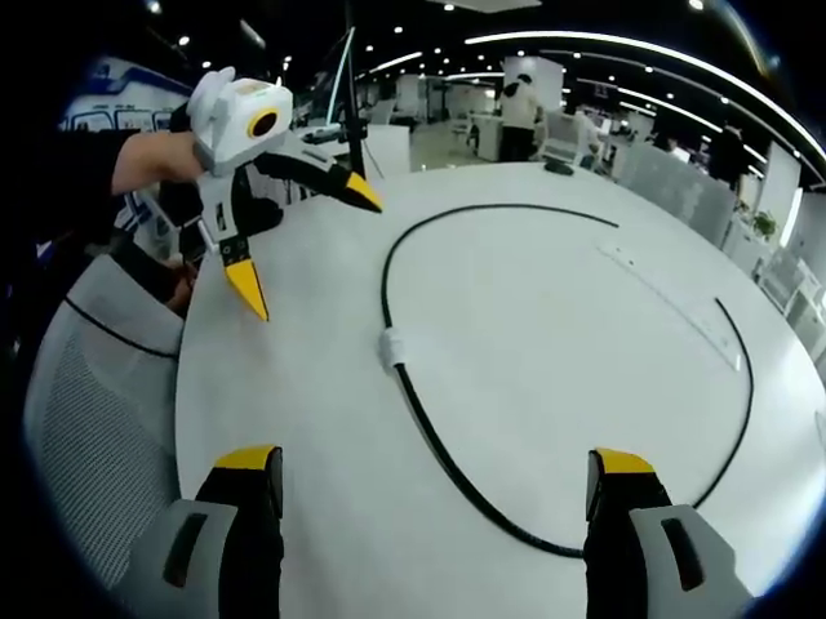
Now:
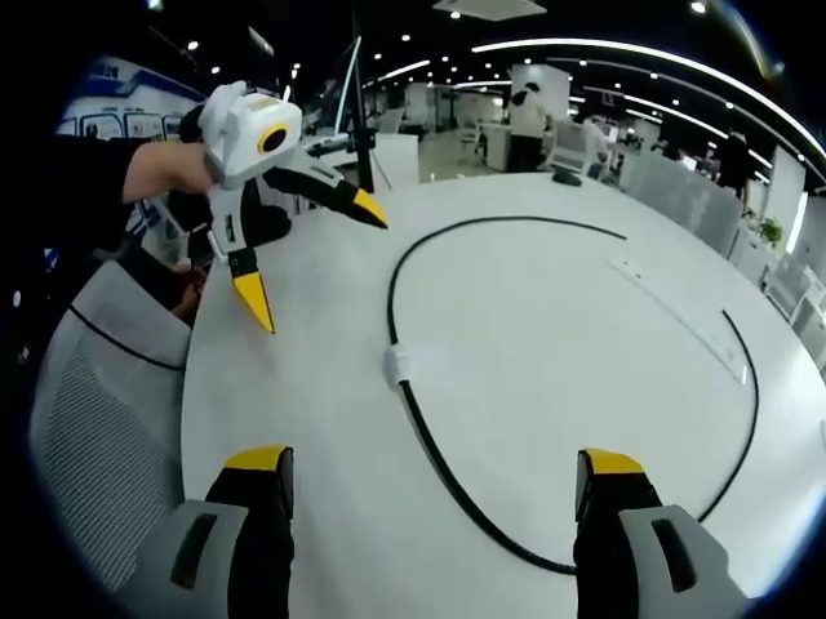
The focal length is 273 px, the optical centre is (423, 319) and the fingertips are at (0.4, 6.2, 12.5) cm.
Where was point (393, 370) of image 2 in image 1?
[387, 353]
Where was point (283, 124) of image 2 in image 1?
[273, 108]
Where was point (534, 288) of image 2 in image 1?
[527, 273]
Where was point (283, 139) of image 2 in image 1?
[273, 124]
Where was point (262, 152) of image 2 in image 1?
[252, 137]
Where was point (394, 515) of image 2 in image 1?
[393, 504]
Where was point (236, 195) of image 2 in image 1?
[227, 183]
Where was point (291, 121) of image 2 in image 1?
[281, 105]
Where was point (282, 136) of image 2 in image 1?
[272, 119]
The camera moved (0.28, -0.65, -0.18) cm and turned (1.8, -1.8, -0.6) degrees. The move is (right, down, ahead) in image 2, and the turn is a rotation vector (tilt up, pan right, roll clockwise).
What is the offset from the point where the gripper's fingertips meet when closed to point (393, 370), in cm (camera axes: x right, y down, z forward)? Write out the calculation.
Same point in image 1: (387, 353)
Lens distortion: small
With the camera's turn undone = (387, 353) rotated by (-1.8, 1.8, 0.6) degrees = (395, 361)
Parallax in y = 361 - 370 = -9 px, too small to triangulate
Estimated depth: about 22.1 cm
Right of the camera = (x - centre x) * depth / focal length = (393 - 423) * 22.1 / 273 = -2.4 cm
Down from the camera = (y - centre y) * depth / focal length = (370 - 319) * 22.1 / 273 = 4.1 cm
Offset = (right, down, depth) - fingertips = (-2.4, 4.1, 22.1) - (0.4, 6.2, 12.5) = (-2.8, -2.1, 9.6) cm
If I closed now, would that point be between the fingertips? no
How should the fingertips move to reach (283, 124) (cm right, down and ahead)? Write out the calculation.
Same point in image 1: (273, 108)
Lens distortion: too large to triangulate
Estimated depth: about 14.5 cm
Right of the camera: about -10.5 cm
Down from the camera: about -14.6 cm
Offset = (right, down, depth) - fingertips = (-10.5, -14.6, 14.5) - (0.4, 6.2, 12.5) = (-10.9, -20.8, 2.0) cm
If I closed now, would that point be between the fingertips? no
